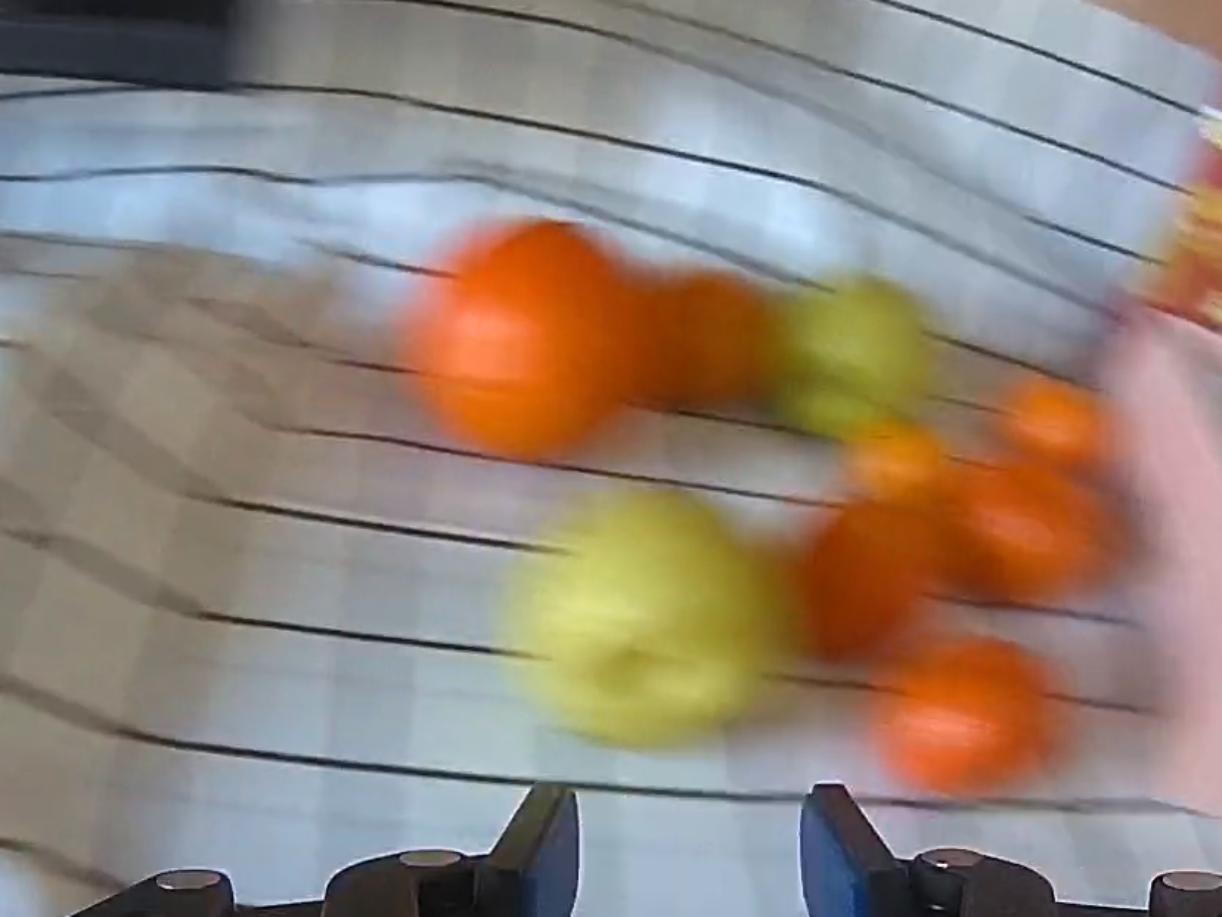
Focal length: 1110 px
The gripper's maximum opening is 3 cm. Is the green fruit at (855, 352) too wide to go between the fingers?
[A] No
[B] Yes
[B] Yes
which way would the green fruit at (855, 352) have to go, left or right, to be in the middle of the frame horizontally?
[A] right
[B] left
[B] left
